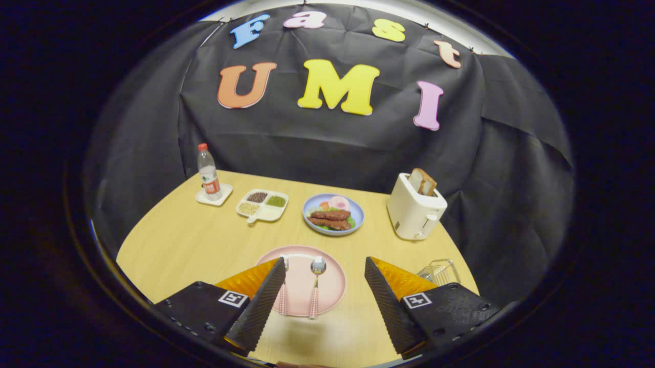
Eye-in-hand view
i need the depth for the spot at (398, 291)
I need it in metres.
0.079 metres
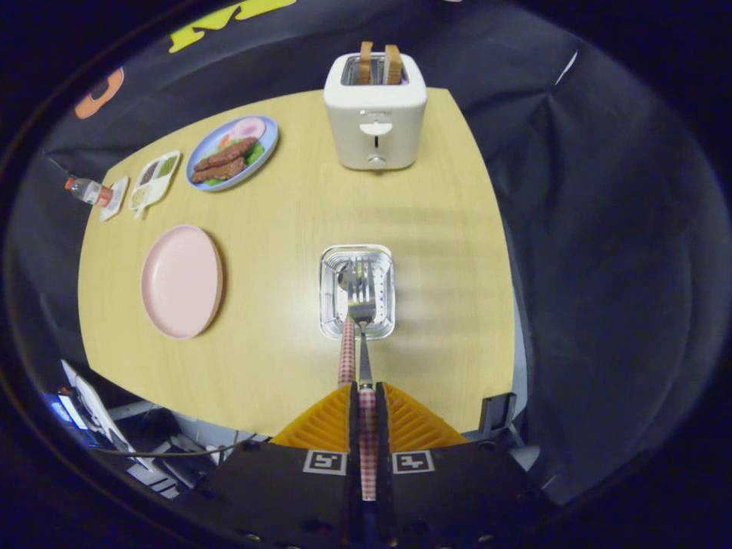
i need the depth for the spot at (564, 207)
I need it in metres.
0.539 metres
